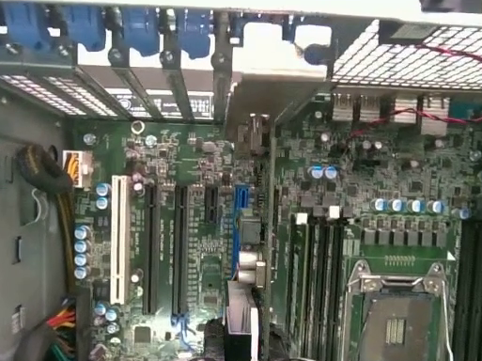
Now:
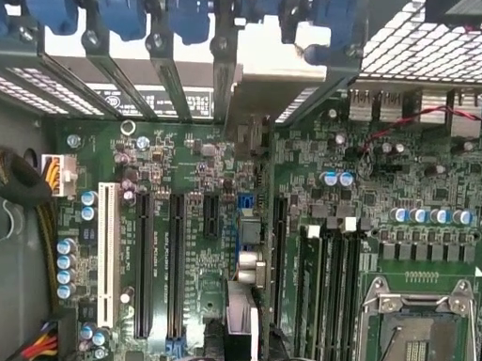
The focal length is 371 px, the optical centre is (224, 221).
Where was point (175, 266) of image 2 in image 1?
[179, 250]
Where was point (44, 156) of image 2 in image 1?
[65, 152]
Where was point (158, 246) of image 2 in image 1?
[164, 233]
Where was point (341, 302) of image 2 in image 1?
[327, 282]
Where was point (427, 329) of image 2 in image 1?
[404, 307]
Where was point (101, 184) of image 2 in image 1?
[114, 177]
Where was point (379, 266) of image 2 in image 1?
[361, 251]
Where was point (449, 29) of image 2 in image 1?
[406, 46]
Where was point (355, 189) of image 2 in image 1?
[339, 182]
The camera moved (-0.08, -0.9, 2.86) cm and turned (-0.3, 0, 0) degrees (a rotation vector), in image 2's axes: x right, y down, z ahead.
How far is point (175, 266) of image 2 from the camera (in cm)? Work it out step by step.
Match in image 1: (179, 250)
Lens distortion: small
Corrected for the turn = (179, 250) rotated by (0.3, 0, 0) degrees = (179, 248)
Shift in y = 248 - 266 = -18 px
Pixels from centre = 248 - 221 = 27 px
Depth = (focal length · move down - pixels from centre · move ahead) / shift = (371 · (-0.9) - 27 · 2.86) / (-18) = (-333.9 - 77.22) / (-18) = -411.12 / (-18) = 22.8 cm
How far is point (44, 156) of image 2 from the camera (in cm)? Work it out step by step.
Match in image 1: (65, 152)
Lens distortion: small
Corrected for the turn = (65, 152) rotated by (0.3, 0, 0) degrees = (65, 150)
Shift in x = 65 - 44 = 21 px
Pixels from centre = 65 - 224 = -159 px
Depth = (focal length · move right - pixels from centre · move ahead) / shift = (371 · (-0.08) - (-159) · 2.86) / 21 = (-29.68 - (-454.74)) / 21 = 425.06 / 21 = 20.2 cm
